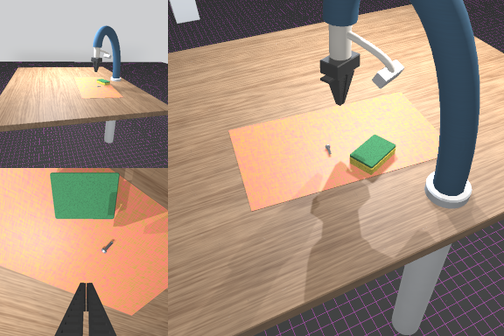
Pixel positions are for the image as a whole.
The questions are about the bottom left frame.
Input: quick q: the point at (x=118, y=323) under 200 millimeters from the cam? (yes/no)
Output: no
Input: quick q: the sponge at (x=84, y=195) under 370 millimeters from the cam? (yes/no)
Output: yes
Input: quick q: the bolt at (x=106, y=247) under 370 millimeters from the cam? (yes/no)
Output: yes
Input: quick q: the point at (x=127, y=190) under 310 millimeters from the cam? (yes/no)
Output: yes
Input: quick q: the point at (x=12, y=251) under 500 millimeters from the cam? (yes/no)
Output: yes
